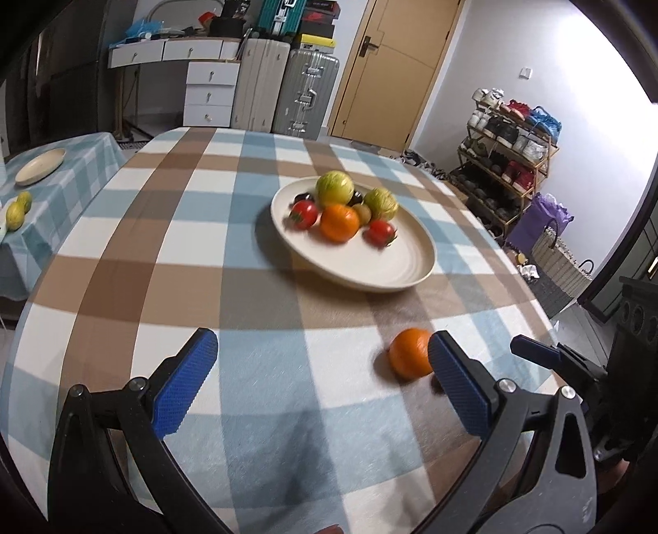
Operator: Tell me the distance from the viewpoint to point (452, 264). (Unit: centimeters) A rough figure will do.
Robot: 32
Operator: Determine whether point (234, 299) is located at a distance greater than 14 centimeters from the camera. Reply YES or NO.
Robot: YES.
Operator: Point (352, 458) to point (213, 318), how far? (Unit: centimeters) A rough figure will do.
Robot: 14
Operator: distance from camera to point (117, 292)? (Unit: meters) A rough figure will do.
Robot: 0.15
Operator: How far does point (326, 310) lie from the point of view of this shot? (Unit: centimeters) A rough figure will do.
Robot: 21
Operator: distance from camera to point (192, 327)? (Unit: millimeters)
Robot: 162
